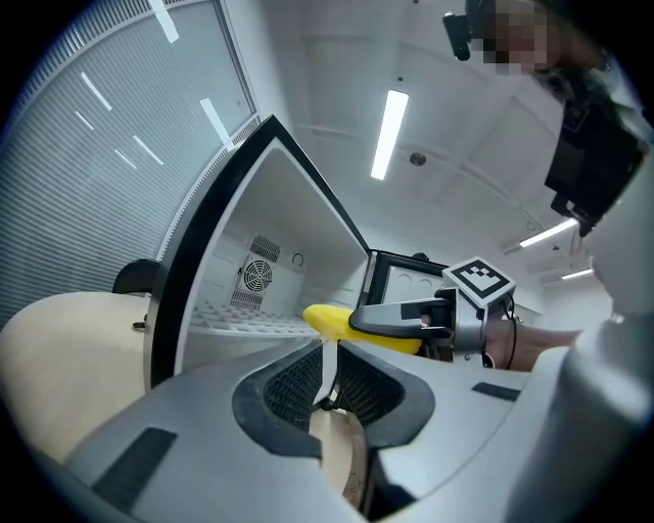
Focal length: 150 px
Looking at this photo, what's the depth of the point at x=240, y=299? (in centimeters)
Roughly 33.2 centimeters from the viewpoint.

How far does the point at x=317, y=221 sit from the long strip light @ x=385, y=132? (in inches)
It's about 70.3 inches.

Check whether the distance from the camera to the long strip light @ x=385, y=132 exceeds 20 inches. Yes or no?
Yes.

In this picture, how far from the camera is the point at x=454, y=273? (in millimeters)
Depth: 151 millimeters.

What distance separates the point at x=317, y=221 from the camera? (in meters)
0.295 meters from the camera.

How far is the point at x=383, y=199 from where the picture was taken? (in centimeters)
Approximately 274.3 centimeters.

